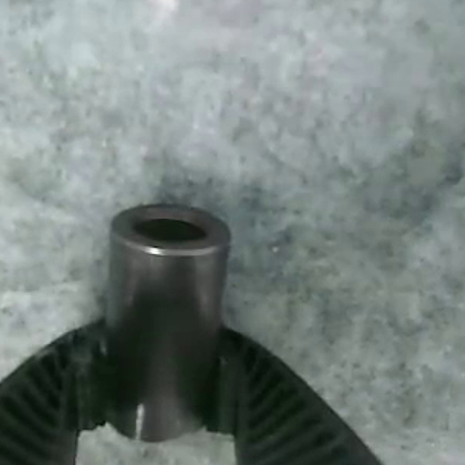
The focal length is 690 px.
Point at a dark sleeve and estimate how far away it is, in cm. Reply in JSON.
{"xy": [167, 303], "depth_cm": 10.2}
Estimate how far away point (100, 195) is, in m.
0.12
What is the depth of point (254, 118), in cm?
11.4
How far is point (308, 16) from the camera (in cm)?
11.0
